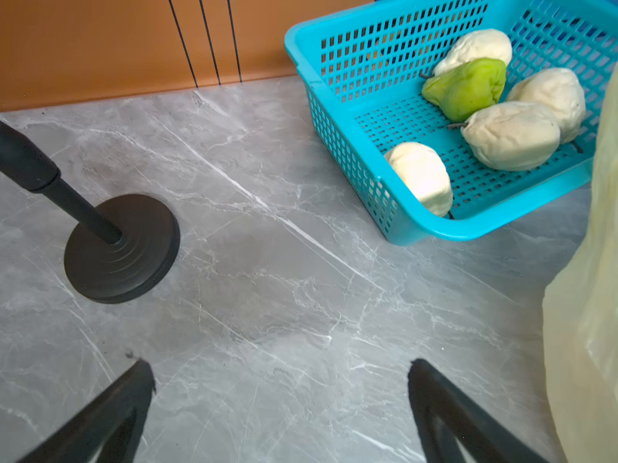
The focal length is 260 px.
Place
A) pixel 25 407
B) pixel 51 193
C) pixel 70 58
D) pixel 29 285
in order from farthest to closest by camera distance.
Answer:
pixel 70 58 → pixel 29 285 → pixel 25 407 → pixel 51 193

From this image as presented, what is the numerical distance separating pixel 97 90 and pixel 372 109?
42.7cm

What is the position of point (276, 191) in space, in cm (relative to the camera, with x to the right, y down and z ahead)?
(-4.1, -4.6, 31.4)

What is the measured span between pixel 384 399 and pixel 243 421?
4.67 inches

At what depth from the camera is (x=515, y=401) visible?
0.236 m

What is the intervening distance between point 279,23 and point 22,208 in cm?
40.4

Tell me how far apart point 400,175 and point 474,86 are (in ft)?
0.568

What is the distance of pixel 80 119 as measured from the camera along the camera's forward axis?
347 millimetres

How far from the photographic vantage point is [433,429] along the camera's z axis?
0.084 meters

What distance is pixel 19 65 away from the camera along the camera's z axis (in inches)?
12.83

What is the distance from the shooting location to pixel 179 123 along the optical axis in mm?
354

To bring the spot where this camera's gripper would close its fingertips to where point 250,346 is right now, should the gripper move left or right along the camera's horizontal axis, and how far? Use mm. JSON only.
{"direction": "left", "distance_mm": 45}

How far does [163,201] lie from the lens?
29.5 centimetres

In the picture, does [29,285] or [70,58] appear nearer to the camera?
[29,285]

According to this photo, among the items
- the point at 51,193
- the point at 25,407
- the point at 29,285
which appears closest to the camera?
the point at 51,193

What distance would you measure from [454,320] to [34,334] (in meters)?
0.398

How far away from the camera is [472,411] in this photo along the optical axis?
78 millimetres

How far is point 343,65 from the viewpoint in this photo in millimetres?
331

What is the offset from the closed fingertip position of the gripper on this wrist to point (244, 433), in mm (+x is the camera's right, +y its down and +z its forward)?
(-43, 103, 111)

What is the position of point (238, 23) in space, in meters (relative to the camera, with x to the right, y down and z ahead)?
(-0.101, -0.274, 0.352)

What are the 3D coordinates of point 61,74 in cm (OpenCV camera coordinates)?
(-36.9, -22.0, 34.7)

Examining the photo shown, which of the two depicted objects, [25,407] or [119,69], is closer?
[25,407]

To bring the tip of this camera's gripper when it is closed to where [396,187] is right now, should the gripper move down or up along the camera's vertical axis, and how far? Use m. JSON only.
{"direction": "up", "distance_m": 0.080}

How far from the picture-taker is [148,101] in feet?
1.218

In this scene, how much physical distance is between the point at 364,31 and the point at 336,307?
0.986 ft

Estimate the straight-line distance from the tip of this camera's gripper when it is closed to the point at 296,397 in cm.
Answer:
15.0

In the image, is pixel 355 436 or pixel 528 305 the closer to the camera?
pixel 355 436
